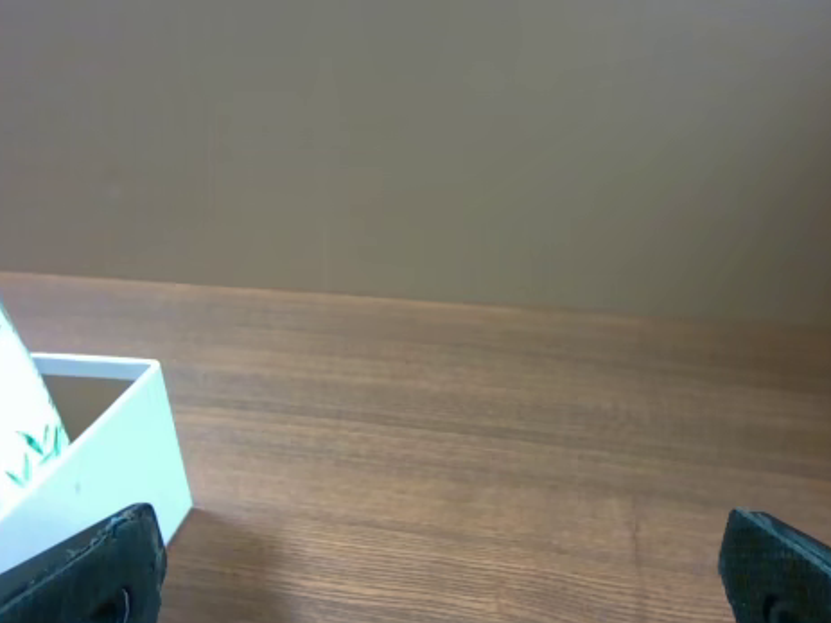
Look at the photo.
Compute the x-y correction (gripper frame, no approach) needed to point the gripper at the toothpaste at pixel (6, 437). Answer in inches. Move the gripper 7.9 inches left and 3.2 inches down.
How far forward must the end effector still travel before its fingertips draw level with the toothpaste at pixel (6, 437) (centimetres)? That'd be 13.6 centimetres.
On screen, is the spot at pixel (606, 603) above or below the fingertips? The spot at pixel (606, 603) appears below the fingertips in the image.
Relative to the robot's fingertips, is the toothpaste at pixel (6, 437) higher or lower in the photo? In the photo, the toothpaste at pixel (6, 437) appears higher than the robot's fingertips.
